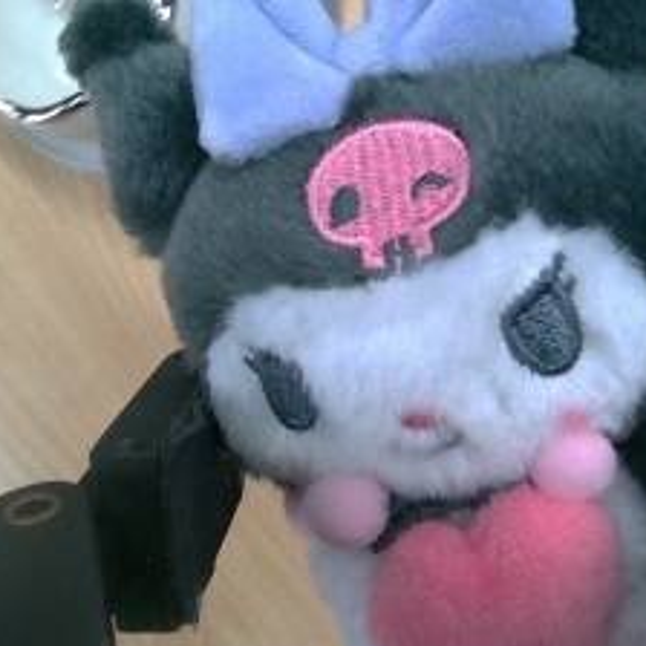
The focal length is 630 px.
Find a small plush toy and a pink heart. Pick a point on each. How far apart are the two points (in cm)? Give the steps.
Small plush toy: at (405, 186), depth ≈ 6.6 cm
Pink heart: at (494, 598), depth ≈ 7.0 cm
Offset across the image ≈ 4.6 cm
Depth offset = 7.0 − 6.6 = 0.4 cm
Total distance = √(offset across the image² + depth offset²) = √(4.6² + 0.4²) = 4.6 cm
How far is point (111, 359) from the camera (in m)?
0.330
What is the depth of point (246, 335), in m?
0.073
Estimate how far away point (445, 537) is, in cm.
7.6
